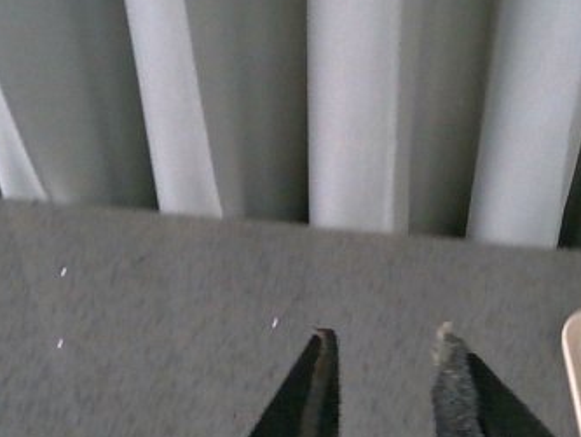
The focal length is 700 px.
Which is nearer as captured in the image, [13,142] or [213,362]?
[213,362]

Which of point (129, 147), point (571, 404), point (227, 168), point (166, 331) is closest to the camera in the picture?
point (571, 404)

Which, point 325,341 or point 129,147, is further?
point 129,147

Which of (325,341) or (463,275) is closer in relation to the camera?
(325,341)

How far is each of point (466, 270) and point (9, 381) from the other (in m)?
0.324

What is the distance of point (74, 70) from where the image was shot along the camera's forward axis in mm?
533

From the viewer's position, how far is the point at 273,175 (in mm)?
574

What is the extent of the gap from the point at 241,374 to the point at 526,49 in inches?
10.88

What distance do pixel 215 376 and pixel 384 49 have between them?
0.773 feet

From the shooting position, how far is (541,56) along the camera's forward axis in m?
0.440

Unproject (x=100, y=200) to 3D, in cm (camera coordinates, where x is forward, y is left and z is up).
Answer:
(61.1, 16.5, 1.6)

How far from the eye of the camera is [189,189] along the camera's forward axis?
56.5 centimetres

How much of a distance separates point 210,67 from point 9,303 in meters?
0.217

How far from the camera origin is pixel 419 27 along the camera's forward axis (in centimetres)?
45.0

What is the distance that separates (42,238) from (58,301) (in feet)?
0.272

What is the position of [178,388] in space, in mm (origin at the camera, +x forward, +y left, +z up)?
(428, 68, -103)

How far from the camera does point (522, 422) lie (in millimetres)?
78

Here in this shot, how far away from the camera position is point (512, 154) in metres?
0.496

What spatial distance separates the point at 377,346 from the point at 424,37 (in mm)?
207

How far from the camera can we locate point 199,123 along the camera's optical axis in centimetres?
51.0

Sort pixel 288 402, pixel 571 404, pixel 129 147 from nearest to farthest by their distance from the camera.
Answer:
pixel 288 402, pixel 571 404, pixel 129 147

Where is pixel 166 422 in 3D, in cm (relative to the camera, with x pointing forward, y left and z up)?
(40.6, 7.1, -11.7)

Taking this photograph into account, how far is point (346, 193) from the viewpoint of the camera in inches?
21.35
